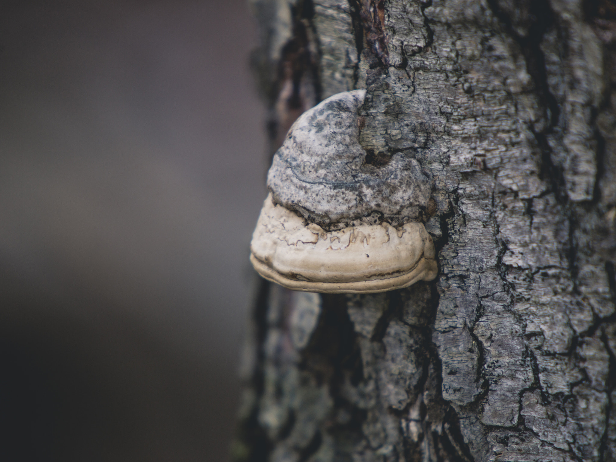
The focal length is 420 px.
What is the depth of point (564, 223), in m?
0.254
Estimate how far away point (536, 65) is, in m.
0.244
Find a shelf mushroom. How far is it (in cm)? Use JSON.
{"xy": [342, 210], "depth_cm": 24.0}
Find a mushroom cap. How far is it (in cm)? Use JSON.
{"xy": [339, 253], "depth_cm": 23.4}
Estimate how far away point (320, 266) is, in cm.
23.4
